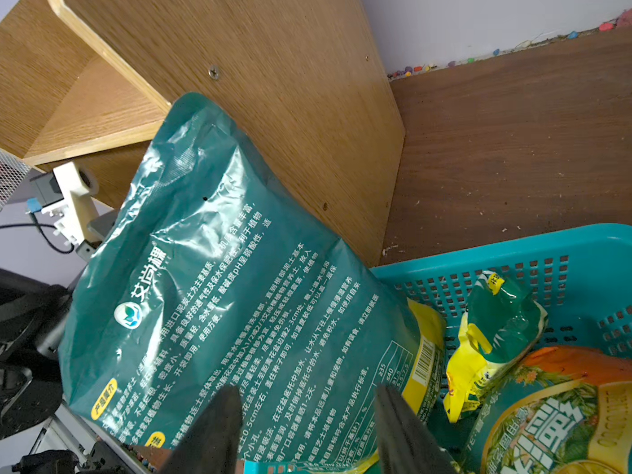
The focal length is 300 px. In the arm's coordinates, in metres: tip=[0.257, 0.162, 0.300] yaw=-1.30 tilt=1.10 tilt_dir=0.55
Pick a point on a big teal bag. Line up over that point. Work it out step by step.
Big teal bag: at (221, 293)
Spot straight below the gripper: (439, 432)
Gap right in the picture ≈ -0.079 m
Gap up in the picture ≈ 0.063 m
Picture right, in the arm's axes = (cos(yaw), sin(yaw)) = (cos(-1.30), sin(-1.30)) = (0.267, -0.964)
Picture up, in the arm's axes = (-sin(yaw), cos(yaw)) = (0.964, 0.267)
Move = gap right × picture right + gap up × picture up = -0.079 × (0.267, -0.964) + 0.063 × (0.964, 0.267) = (0.040, 0.093) m
New position = tip + move = (0.257, 0.162) + (0.040, 0.093) = (0.297, 0.255) m
Distance to move = √(0.040² + 0.093²) = 0.101 m
Lined up to begin with (within 0.02 m)? 0.101 ≥ 0.02, so no
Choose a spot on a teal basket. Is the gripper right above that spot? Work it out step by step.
Teal basket: at (611, 282)
Spot straight below the gripper: (439, 432)
Gap right in the picture ≈ 0.162 m
Gap up in the picture ≈ 0.095 m
Picture right, in the arm's axes = (cos(yaw), sin(yaw)) = (cos(-1.30), sin(-1.30)) = (0.267, -0.964)
Picture up, in the arm's axes = (-sin(yaw), cos(yaw)) = (0.964, 0.267)
Move = gap right × picture right + gap up × picture up = 0.162 × (0.267, -0.964) + 0.095 × (0.964, 0.267) = (0.135, -0.131) m
New position = tip + move = (0.257, 0.162) + (0.135, -0.131) = (0.392, 0.031) m
Distance to move = √(0.135² + (-0.131)²) = 0.188 m
Lined up (within 0.02 m)? 0.188 ≥ 0.02, so no
